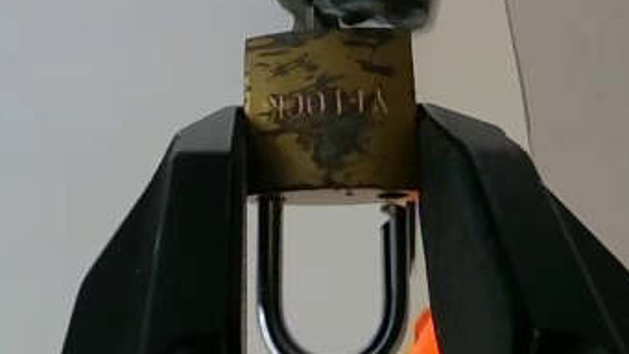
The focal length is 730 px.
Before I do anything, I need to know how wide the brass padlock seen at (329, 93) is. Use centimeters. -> 2.3cm
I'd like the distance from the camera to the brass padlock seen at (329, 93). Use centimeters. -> 9.7cm
